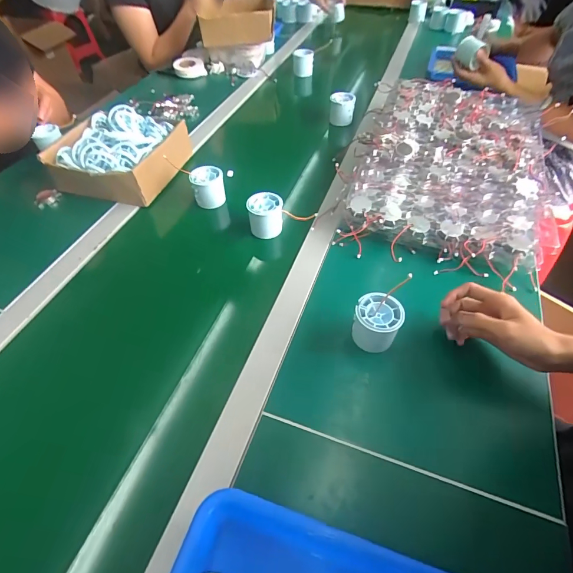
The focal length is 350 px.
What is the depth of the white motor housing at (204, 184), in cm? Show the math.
Edge pixels: (207, 165), (207, 209)
True span ≈ 7.8 cm
Span in the image = 209 - 165 = 44 px
Distance = focal length · true span / span in the image = 350 · 7.8 / 44 = 62.0 cm
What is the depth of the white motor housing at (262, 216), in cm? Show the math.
Edge pixels: (264, 191), (264, 239)
True span ≈ 7.8 cm
Span in the image = 239 - 191 = 48 px
Distance = focal length · true span / span in the image = 350 · 7.8 / 48 = 56.9 cm
